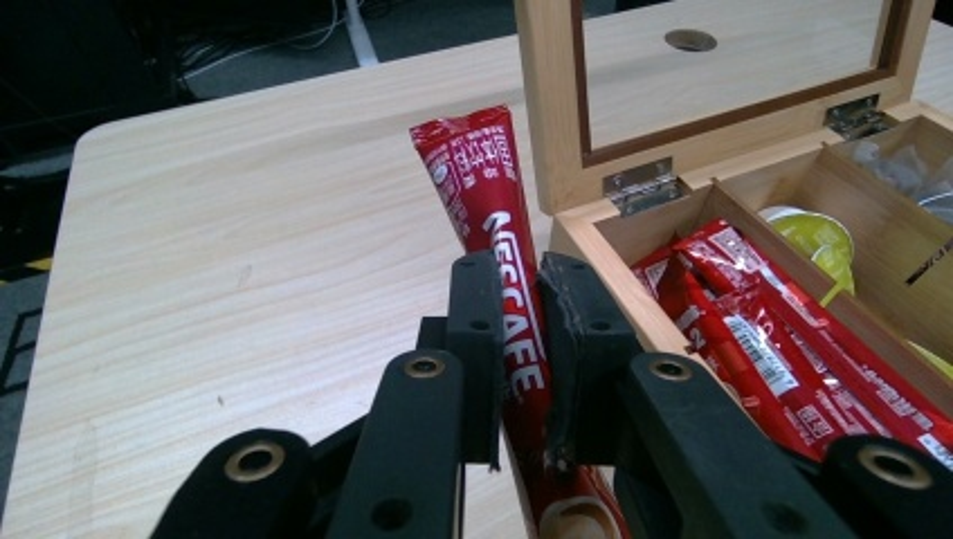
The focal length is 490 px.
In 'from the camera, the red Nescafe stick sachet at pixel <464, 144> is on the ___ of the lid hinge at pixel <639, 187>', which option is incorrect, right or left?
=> right
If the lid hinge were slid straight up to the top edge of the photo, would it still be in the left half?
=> no
